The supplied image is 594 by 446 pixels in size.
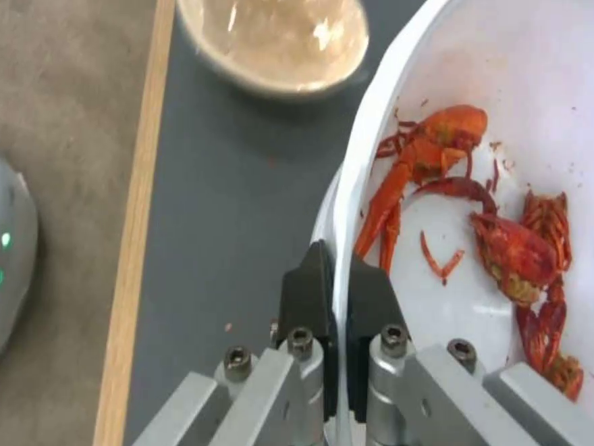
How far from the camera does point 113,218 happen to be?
1045mm

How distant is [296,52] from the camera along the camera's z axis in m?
0.414

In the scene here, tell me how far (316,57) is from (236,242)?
0.654 feet

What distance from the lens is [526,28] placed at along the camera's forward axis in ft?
0.553

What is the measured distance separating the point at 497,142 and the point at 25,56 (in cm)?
135.8

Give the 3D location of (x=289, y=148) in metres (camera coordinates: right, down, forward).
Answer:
(-0.008, -0.070, 0.411)

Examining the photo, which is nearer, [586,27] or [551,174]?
[586,27]

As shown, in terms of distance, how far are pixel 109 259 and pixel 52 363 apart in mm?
256

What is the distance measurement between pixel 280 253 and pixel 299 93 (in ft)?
0.445

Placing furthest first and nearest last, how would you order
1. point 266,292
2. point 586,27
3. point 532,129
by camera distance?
point 266,292 → point 532,129 → point 586,27

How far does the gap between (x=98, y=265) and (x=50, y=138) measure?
0.340 m

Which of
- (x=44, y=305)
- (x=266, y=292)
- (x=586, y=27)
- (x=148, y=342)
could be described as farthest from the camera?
(x=44, y=305)

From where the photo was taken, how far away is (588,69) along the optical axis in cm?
17.8

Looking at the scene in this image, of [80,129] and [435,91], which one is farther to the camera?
[80,129]

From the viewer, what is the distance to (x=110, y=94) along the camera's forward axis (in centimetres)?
111.8

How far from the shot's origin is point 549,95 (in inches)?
7.47

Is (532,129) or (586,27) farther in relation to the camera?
(532,129)

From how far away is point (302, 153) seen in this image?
1.364 ft

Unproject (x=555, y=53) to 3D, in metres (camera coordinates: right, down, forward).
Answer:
(0.143, -0.070, 0.177)

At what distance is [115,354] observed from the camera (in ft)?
1.009

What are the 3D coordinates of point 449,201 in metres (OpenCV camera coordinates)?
(0.098, -0.010, 0.208)

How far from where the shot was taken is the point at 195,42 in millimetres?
326

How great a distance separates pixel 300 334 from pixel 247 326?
270mm
